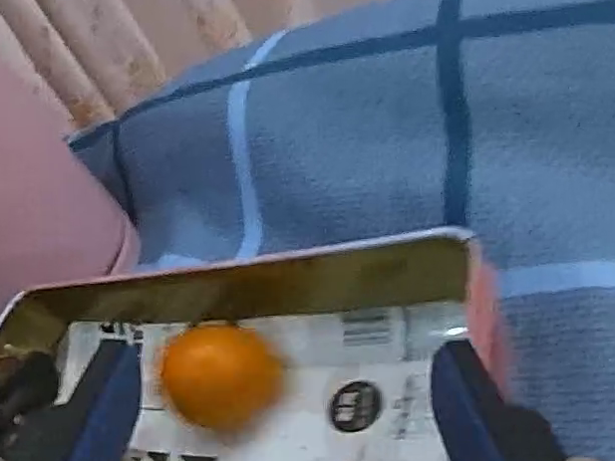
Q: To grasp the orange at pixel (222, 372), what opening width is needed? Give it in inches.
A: 1.5 inches
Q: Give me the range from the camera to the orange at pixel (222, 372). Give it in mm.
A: 192 millimeters
